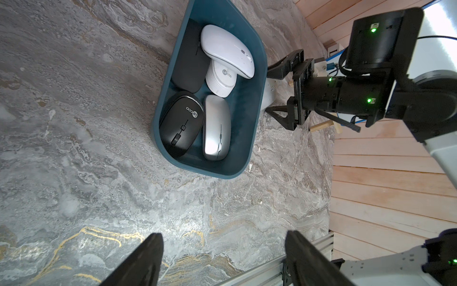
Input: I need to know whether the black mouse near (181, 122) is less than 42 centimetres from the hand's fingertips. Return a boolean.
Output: True
